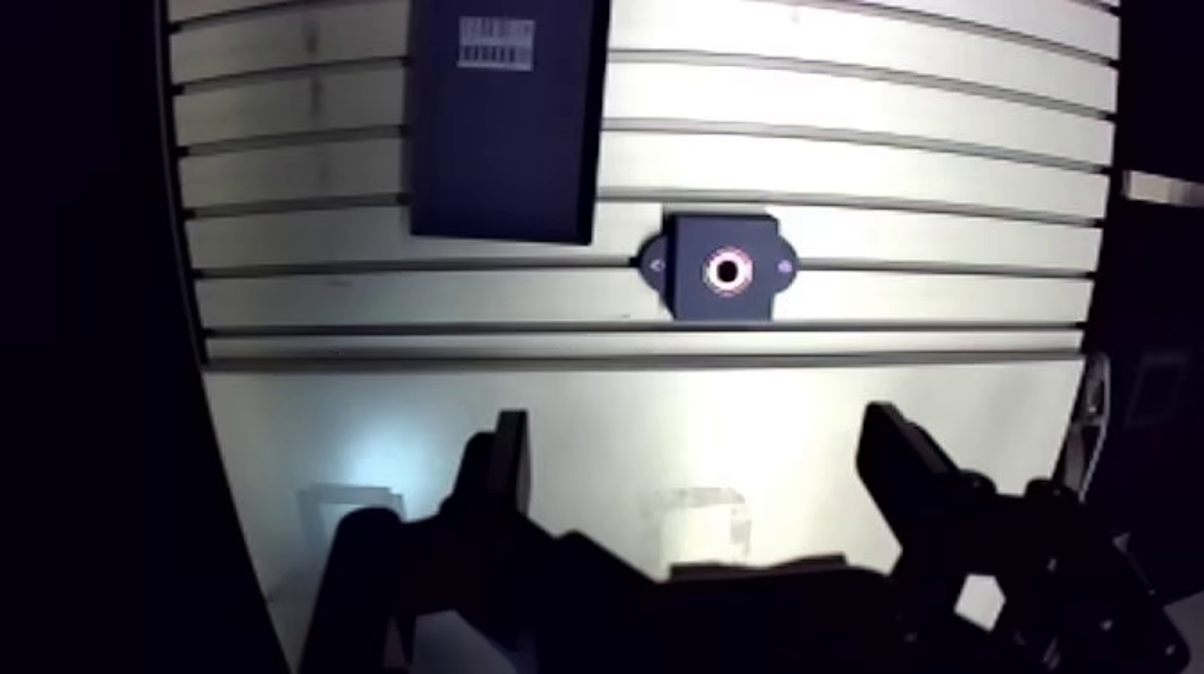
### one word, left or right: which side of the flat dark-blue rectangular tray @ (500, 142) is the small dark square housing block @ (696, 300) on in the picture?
Right.

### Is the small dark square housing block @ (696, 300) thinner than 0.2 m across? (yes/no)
Yes.

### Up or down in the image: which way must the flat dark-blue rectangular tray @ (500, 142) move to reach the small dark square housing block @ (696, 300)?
Down.

